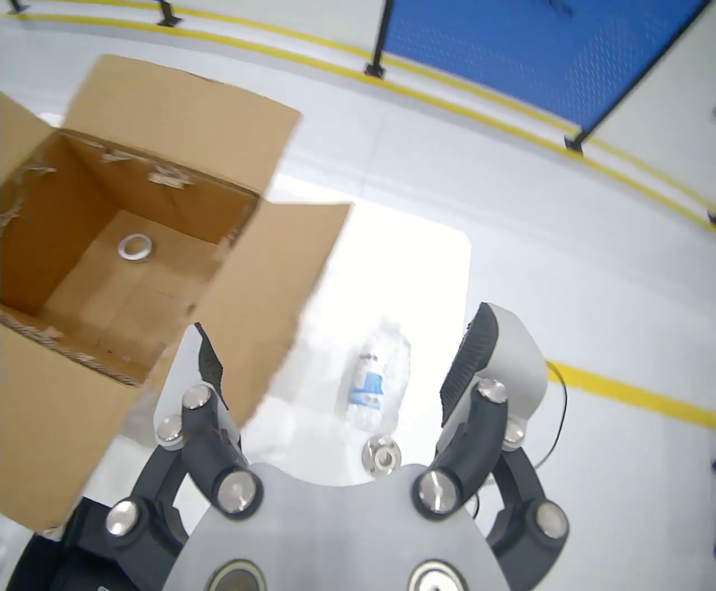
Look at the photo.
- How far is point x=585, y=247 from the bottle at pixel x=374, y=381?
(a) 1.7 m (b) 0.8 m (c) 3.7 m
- a
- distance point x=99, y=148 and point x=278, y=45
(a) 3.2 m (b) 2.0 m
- b
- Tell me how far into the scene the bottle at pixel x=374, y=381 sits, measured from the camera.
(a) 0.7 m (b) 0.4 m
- b
